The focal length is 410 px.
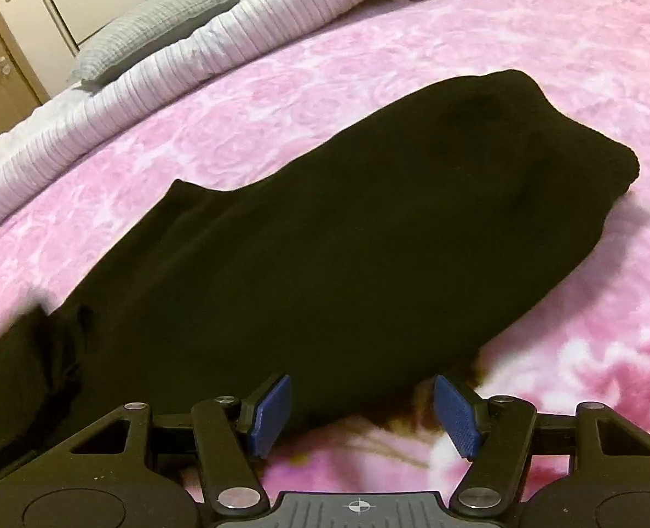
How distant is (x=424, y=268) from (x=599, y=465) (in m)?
0.15

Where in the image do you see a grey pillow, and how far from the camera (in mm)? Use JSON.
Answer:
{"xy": [162, 29], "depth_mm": 710}

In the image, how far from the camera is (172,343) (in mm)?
248

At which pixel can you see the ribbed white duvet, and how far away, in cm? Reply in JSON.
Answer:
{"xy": [195, 62], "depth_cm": 67.7}

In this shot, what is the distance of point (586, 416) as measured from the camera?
0.07 m

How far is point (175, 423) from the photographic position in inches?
3.41

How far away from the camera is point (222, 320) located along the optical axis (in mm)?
243

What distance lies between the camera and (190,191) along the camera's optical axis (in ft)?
1.15

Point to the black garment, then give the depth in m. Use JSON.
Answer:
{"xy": [360, 242], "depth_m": 0.236}

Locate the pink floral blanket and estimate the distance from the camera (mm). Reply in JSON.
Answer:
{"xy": [633, 84], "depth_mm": 295}

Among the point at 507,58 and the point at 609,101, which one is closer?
the point at 609,101

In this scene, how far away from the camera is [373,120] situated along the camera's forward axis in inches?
11.65

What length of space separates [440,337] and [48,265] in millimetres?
527

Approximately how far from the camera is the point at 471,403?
3.76 inches

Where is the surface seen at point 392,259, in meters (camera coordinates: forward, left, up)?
(0.218, -0.036, 0.002)

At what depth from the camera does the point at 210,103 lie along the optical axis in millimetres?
626

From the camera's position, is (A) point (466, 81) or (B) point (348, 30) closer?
(A) point (466, 81)

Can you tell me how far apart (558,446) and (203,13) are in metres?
0.94

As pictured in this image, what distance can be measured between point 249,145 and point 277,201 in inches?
7.70

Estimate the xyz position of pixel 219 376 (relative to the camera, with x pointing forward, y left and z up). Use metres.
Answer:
(0.217, 0.059, -0.062)

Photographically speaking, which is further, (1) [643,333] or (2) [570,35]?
(2) [570,35]
